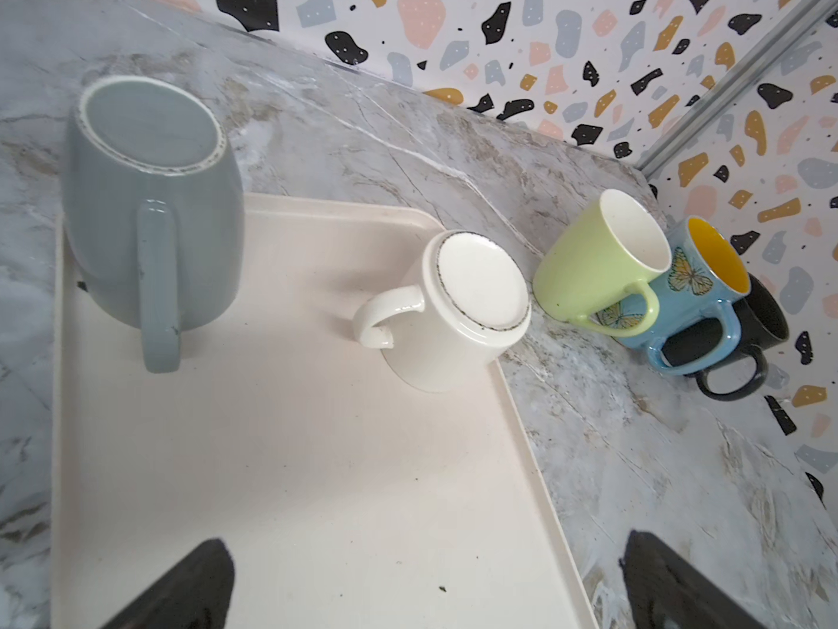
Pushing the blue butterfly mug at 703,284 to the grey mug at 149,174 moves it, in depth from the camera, closer
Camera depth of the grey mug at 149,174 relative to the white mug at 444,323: closer.
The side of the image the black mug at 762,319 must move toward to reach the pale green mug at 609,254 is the left.
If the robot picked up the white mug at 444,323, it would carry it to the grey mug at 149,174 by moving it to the left in the frame.
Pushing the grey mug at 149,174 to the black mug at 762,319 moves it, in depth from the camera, farther
